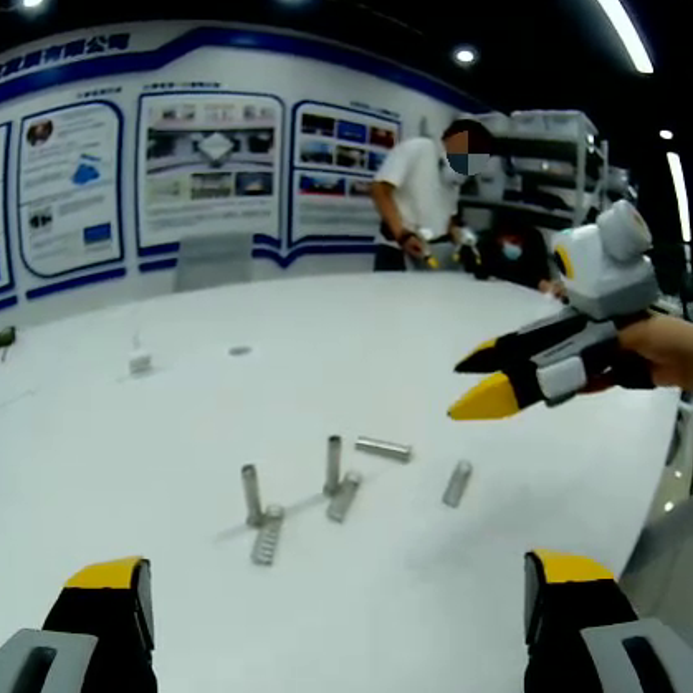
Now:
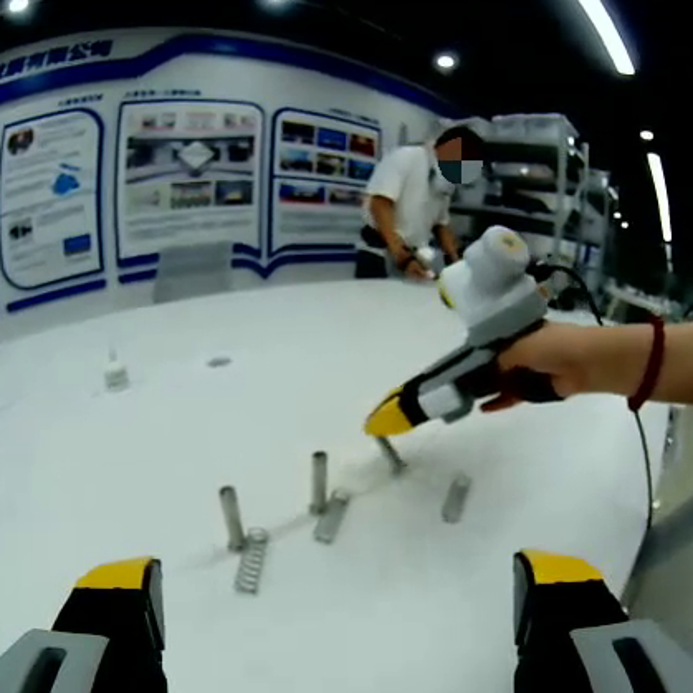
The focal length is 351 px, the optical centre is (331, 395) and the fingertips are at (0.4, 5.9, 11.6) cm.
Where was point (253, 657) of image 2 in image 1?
[266, 626]
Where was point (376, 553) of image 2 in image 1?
[384, 534]
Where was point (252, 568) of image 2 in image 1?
[269, 543]
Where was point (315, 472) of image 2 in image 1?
[329, 454]
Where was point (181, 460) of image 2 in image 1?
[203, 442]
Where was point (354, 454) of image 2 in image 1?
[366, 438]
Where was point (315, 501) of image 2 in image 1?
[328, 482]
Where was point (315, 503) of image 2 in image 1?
[328, 484]
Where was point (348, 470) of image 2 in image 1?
[360, 454]
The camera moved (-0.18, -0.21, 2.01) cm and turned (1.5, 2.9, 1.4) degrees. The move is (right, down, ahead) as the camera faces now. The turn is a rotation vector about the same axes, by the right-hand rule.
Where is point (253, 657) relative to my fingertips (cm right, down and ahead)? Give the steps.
Same point in image 1: (266, 626)
Lens distortion: too large to triangulate
Estimated depth: about 16.5 cm
Right of the camera: about -4.7 cm
Down from the camera: about 15.8 cm
Offset = (right, down, depth) - fingertips = (-4.7, 15.8, 16.5) - (0.4, 5.9, 11.6) = (-5.1, 9.9, 4.9) cm
Would the fingertips close on that exact spot? no
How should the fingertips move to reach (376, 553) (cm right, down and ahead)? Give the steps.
Same point in image 1: (384, 534)
Lens distortion: too large to triangulate
Estimated depth: about 24.6 cm
Right of the camera: about 3.4 cm
Down from the camera: about 11.9 cm
Offset = (right, down, depth) - fingertips = (3.4, 11.9, 24.6) - (0.4, 5.9, 11.6) = (3.0, 6.0, 13.0) cm
Would the fingertips close on that exact spot? no
